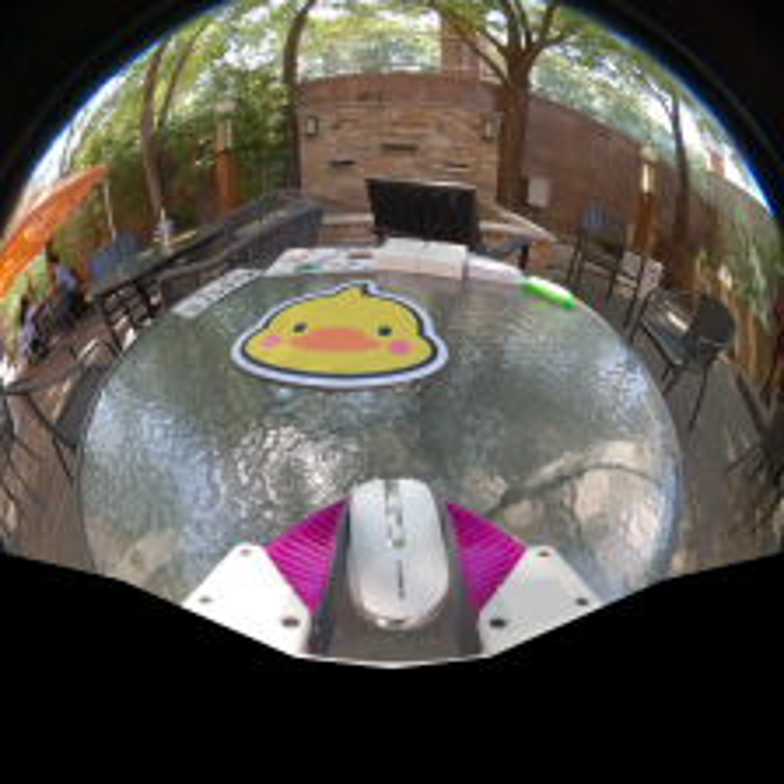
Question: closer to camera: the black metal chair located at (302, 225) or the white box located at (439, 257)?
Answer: the white box

